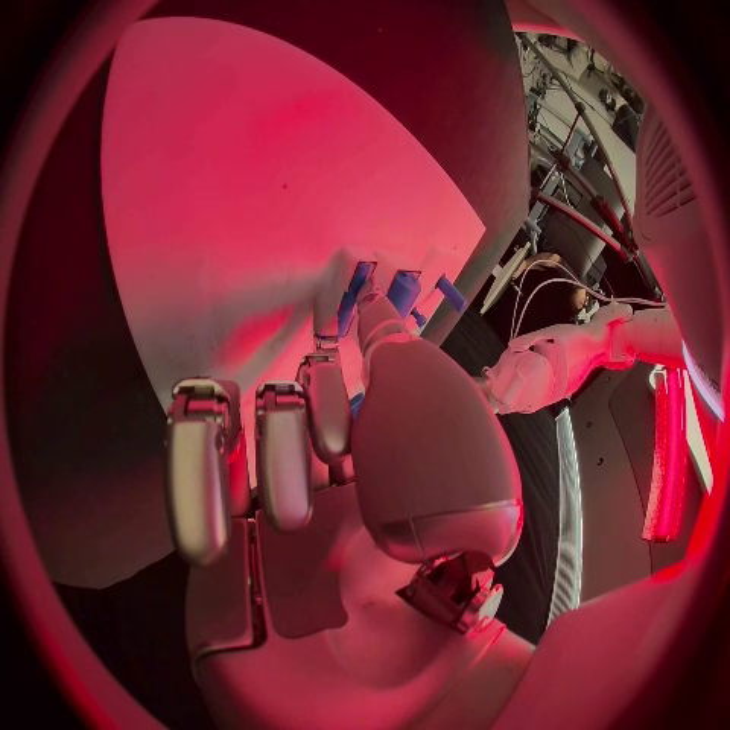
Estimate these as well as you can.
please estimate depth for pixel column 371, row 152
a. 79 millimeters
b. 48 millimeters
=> a.
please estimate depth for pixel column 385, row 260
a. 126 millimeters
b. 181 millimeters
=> a.
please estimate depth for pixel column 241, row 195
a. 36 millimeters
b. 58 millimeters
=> b.
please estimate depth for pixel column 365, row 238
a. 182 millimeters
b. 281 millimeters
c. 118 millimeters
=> c.
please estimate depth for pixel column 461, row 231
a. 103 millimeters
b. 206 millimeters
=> b.
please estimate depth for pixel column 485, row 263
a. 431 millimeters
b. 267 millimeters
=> a.
